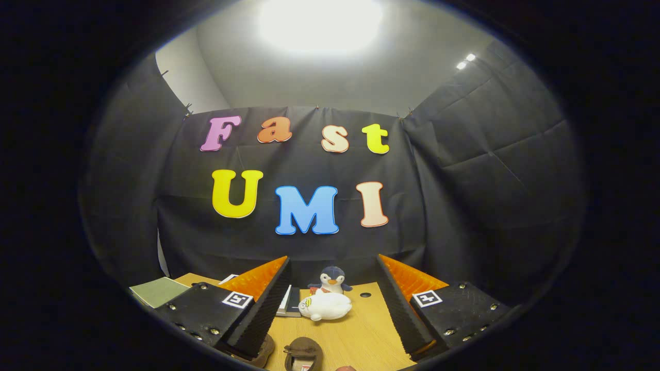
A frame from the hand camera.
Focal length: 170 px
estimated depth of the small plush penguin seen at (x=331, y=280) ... 57.9 cm
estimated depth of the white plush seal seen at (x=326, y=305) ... 45.5 cm
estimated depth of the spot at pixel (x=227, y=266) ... 75.7 cm
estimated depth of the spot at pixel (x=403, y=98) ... 224.0 cm
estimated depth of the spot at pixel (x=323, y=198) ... 96.7 cm
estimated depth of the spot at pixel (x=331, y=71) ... 186.9 cm
